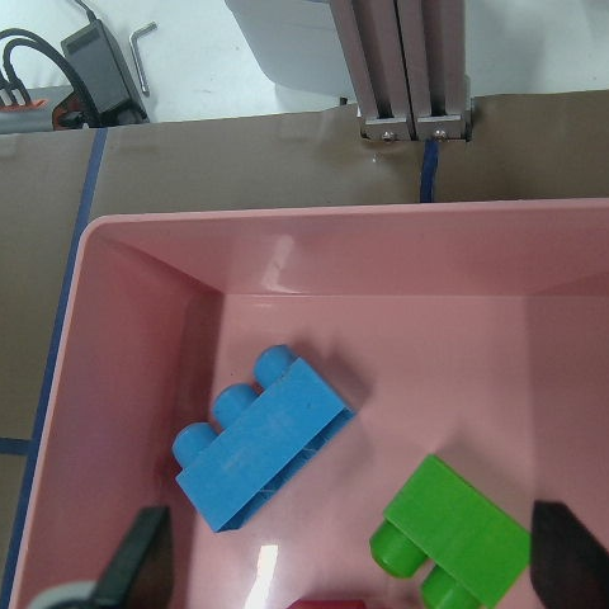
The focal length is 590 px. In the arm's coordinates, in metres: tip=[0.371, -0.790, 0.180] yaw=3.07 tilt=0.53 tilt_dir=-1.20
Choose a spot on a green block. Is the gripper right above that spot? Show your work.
Green block: pixel (454, 533)
Where the gripper would land: (401, 520)
Offset right in the picture: about 0.025 m
Offset up in the picture: about -0.006 m
Picture right, in the arm's axes = (cos(yaw), sin(yaw)) = (cos(3.07), sin(3.07)) = (-0.997, 0.072)
Picture up, in the arm's axes = (-sin(yaw), cos(yaw)) = (-0.072, -0.997)
Move = offset right * picture right + offset up * picture up = 0.025 * (-0.997, 0.072) + (-0.006) * (-0.072, -0.997) = (-0.024, 0.008) m
New position = tip + move = (0.371, -0.790) + (-0.024, 0.008) = (0.347, -0.782) m
Length of the move = sqrt((-0.024)^2 + 0.008^2) = 0.025 m
Lined up (within 0.02 m)? 0.025 >= 0.02, so no
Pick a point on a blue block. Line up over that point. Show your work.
Blue block: pixel (264, 438)
Where the gripper would land: (401, 520)
Offset right in the picture: about -0.068 m
Offset up in the picture: about 0.042 m
Picture right, in the arm's axes = (cos(yaw), sin(yaw)) = (cos(3.07), sin(3.07)) = (-0.997, 0.072)
Picture up, in the arm's axes = (-sin(yaw), cos(yaw)) = (-0.072, -0.997)
Move = offset right * picture right + offset up * picture up = -0.068 * (-0.997, 0.072) + 0.042 * (-0.072, -0.997) = (0.065, -0.047) m
New position = tip + move = (0.371, -0.790) + (0.065, -0.047) = (0.436, -0.837) m
Length of the move = sqrt(0.065^2 + (-0.047)^2) = 0.080 m
Lined up already (within 0.02 m)? 0.080 >= 0.02, so no
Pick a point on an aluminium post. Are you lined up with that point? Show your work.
Aluminium post: pixel (411, 62)
Where the gripper would land: (401, 520)
Offset right in the picture: about 0.028 m
Offset up in the picture: about 0.223 m
Picture right, in the arm's axes = (cos(yaw), sin(yaw)) = (cos(3.07), sin(3.07)) = (-0.997, 0.072)
Picture up, in the arm's axes = (-sin(yaw), cos(yaw)) = (-0.072, -0.997)
Move = offset right * picture right + offset up * picture up = 0.028 * (-0.997, 0.072) + 0.223 * (-0.072, -0.997) = (-0.044, -0.220) m
New position = tip + move = (0.371, -0.790) + (-0.044, -0.220) = (0.327, -1.010) m
Length of the move = sqrt((-0.044)^2 + (-0.220)^2) = 0.224 m
Lined up (within 0.02 m)? 0.224 >= 0.02, so no
